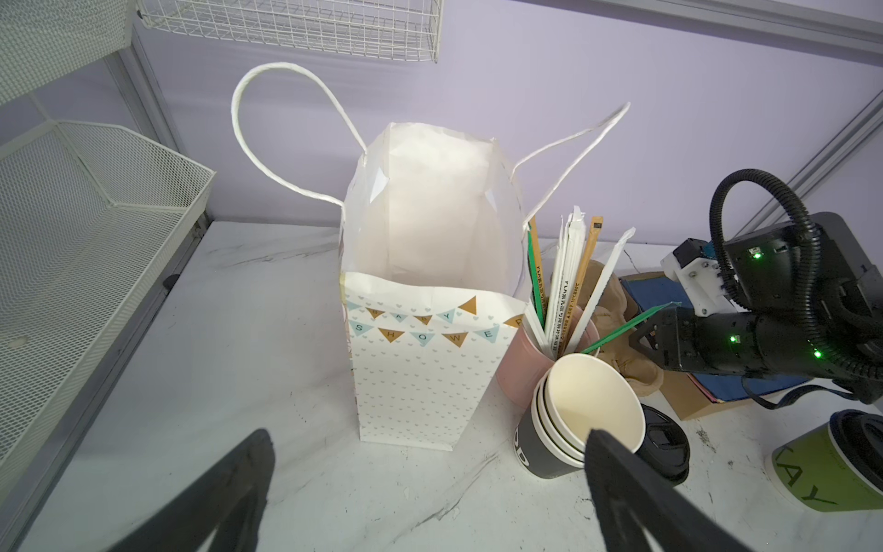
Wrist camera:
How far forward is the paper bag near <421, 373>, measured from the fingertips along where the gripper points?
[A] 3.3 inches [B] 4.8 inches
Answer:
[B] 4.8 inches
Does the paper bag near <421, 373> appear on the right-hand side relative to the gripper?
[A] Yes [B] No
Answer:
[B] No
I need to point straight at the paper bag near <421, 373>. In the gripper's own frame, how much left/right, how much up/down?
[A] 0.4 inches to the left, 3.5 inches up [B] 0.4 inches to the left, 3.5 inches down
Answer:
[B] 0.4 inches to the left, 3.5 inches down
